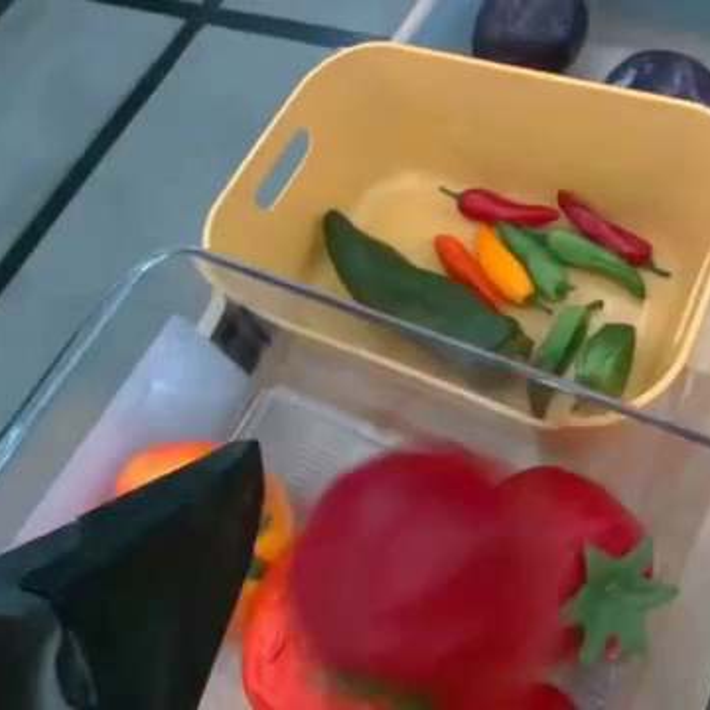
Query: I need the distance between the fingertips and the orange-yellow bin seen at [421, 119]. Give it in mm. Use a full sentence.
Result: The orange-yellow bin seen at [421, 119] is located 262 mm from the end effector's fingertips.
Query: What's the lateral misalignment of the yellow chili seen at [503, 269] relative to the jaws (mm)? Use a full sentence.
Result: The left/right gap between the gripper fingers and the yellow chili seen at [503, 269] measures 22 mm to the right.
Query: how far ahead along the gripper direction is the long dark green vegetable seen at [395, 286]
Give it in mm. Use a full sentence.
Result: Projected onto the approach axis, the distance from the fingertips to the long dark green vegetable seen at [395, 286] comes to 201 mm.
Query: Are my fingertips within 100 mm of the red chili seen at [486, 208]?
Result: Nope
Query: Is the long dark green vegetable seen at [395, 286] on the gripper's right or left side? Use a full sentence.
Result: Aligning the TCP with the long dark green vegetable seen at [395, 286] requires a shift to the left.
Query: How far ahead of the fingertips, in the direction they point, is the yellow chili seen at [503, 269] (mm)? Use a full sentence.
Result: The forward offset of the yellow chili seen at [503, 269] from the gripper's fingertips along the approach axis is 220 mm.
